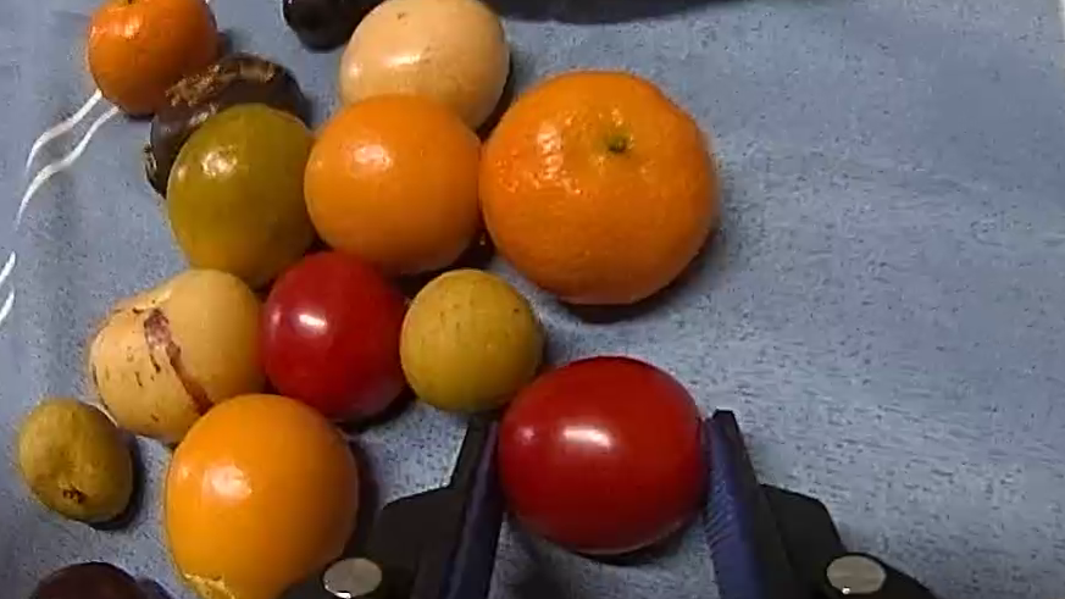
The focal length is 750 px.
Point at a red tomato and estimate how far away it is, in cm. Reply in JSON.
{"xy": [603, 453], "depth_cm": 10.6}
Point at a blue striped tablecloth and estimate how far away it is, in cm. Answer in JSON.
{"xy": [924, 206], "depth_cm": 14.9}
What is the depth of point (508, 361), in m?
0.127
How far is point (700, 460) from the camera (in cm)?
11.2
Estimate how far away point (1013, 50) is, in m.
0.170
